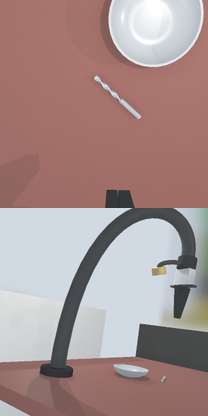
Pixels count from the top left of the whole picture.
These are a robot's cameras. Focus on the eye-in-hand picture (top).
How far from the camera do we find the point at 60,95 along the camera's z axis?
327 millimetres

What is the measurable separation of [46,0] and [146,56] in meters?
0.143

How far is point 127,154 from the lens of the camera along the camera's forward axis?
35.9 centimetres

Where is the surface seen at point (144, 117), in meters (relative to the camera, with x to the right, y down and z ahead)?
(0.059, 0.019, 0.342)

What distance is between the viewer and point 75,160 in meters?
0.359

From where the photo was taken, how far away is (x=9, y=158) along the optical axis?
1.159 feet

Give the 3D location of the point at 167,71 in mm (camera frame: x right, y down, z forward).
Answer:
(87, -45, 323)

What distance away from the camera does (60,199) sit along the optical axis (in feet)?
1.243

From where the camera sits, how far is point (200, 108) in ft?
1.120

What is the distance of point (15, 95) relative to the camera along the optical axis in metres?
0.325

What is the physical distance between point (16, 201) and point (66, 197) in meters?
0.081

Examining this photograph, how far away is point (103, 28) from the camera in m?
0.303
